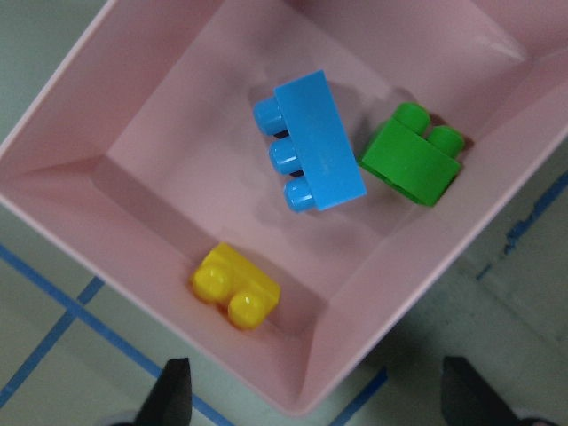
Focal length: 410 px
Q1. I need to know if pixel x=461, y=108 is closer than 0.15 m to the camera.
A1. No.

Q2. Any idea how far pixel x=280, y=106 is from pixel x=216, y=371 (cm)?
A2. 22.7

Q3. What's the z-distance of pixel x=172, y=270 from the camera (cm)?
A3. 30.7

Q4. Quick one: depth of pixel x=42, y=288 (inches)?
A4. 13.7

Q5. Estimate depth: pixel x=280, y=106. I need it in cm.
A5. 29.3

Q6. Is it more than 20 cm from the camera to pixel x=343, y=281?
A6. Yes.

